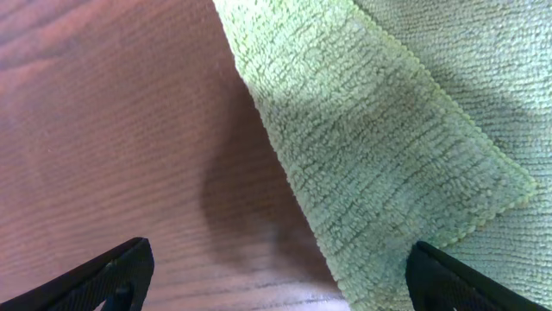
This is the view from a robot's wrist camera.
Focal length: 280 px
remaining fingertip advance to the cloth near [403, 177]: 1.0 centimetres
the cloth near [403, 177] left or right of hand: Right
